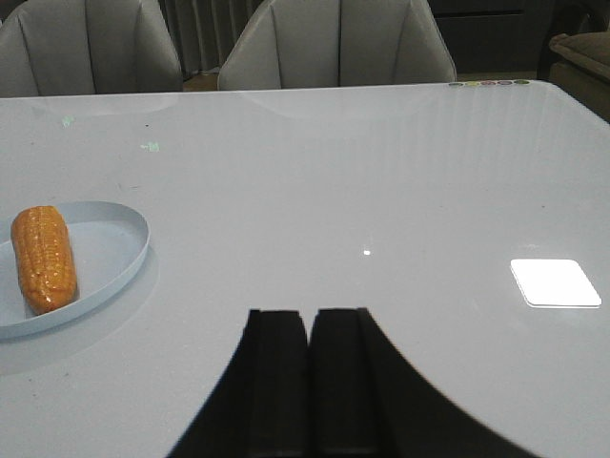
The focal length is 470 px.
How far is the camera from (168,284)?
393mm

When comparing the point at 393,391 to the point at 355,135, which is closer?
the point at 393,391

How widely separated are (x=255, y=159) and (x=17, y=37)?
85.5 cm

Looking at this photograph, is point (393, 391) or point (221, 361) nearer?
point (393, 391)

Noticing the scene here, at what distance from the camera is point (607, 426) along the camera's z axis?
0.264 meters

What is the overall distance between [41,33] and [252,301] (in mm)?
1075

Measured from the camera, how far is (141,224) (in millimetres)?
464

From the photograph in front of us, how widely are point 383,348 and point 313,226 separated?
368 mm

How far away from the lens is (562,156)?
0.570 m

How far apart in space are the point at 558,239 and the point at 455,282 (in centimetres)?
11.9

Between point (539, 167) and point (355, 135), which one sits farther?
point (355, 135)

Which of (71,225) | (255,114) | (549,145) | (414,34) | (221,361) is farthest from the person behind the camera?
(414,34)

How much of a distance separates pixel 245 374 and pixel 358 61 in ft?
3.218

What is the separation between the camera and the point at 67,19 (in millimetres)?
1129

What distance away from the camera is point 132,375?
31.3 cm

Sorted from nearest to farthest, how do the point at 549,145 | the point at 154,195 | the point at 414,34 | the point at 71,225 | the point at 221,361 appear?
the point at 221,361
the point at 71,225
the point at 154,195
the point at 549,145
the point at 414,34

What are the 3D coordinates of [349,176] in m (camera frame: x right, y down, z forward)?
(0.056, -0.048, 0.550)

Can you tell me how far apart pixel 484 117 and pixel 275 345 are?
0.683 metres

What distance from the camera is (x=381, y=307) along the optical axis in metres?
0.356

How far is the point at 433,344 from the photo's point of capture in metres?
0.322

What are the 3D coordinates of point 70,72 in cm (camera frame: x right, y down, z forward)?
(-56.7, -35.7, 115.9)

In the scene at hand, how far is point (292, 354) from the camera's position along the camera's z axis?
0.316ft

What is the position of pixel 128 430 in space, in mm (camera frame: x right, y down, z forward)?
(-102, 125, 278)
